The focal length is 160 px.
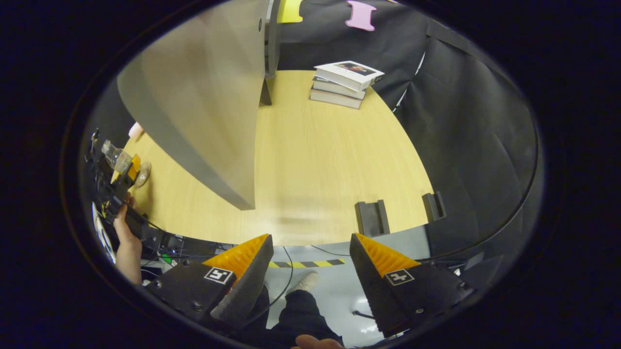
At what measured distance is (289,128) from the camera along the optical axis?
1.195ft

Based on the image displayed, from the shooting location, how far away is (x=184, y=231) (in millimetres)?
224

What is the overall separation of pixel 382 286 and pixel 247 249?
0.344 feet

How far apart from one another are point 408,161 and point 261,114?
419 millimetres

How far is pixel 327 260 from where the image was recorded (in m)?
0.954

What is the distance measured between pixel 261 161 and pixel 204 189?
14.4 centimetres

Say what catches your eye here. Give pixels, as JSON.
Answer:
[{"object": "grey cabinet door", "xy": [208, 106]}]

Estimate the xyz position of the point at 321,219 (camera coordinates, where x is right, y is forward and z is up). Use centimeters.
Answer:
(1.8, 27.2, -8.4)

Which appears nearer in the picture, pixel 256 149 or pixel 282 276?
pixel 256 149

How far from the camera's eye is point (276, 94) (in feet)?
1.418

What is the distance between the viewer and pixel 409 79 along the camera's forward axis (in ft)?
2.009

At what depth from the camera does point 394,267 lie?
0.076m

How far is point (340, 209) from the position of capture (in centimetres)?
28.4

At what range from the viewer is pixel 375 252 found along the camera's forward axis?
0.101m

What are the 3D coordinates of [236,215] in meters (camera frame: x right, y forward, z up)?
(-0.140, 0.259, -0.079)

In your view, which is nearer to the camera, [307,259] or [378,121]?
[378,121]

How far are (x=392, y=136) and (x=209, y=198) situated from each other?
0.487 meters
